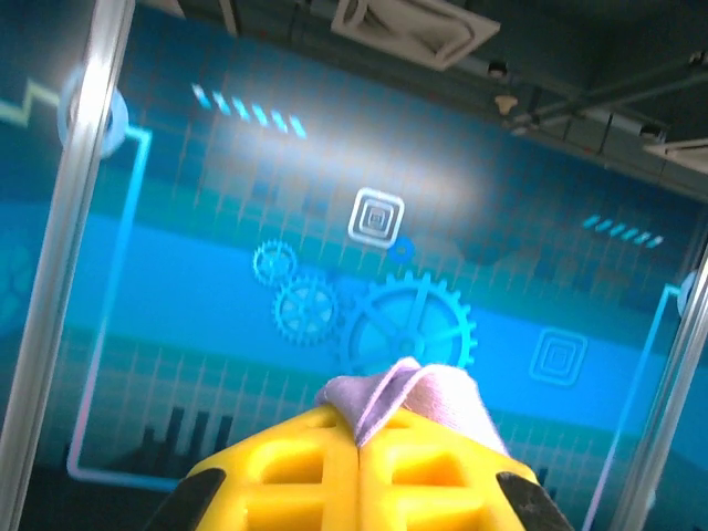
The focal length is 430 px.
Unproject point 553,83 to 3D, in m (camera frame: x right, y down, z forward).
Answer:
(1.558, -1.415, 3.329)

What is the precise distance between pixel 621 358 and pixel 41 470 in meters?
1.123

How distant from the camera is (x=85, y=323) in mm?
703

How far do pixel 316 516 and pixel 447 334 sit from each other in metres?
0.804

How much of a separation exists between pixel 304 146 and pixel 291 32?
2917mm

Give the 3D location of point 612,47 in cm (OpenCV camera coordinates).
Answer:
(203.7, -171.8, 335.7)

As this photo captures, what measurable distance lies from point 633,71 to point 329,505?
12.994 ft

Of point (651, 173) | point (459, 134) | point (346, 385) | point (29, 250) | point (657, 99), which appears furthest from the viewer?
point (651, 173)

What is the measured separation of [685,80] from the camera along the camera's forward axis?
2.894 meters

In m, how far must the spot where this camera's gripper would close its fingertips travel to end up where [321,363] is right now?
0.718

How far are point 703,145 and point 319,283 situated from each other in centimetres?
401.4

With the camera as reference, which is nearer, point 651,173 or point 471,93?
point 471,93

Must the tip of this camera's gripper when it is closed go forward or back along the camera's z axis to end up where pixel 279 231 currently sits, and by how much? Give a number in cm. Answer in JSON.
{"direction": "forward", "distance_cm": 65.2}

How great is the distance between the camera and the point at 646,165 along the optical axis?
12.538 ft

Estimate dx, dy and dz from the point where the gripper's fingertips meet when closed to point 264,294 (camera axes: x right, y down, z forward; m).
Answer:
(-0.157, 0.018, 0.663)

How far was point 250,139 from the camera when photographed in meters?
0.714

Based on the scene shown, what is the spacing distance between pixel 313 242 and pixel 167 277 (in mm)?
252

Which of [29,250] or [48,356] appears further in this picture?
[48,356]

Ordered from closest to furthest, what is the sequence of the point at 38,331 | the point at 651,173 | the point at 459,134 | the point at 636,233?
the point at 38,331, the point at 459,134, the point at 636,233, the point at 651,173

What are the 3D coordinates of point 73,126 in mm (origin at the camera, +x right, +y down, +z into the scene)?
(-415, -205, 630)

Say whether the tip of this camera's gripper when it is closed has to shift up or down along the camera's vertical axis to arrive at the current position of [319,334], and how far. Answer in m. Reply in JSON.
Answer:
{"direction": "down", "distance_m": 0.092}

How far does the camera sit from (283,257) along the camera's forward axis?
75.3 centimetres

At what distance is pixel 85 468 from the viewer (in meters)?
0.734

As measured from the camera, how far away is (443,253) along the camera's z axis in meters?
0.808

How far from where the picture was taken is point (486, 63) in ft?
10.648

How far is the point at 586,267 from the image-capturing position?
86.7 cm

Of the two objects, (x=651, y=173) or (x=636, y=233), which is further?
(x=651, y=173)
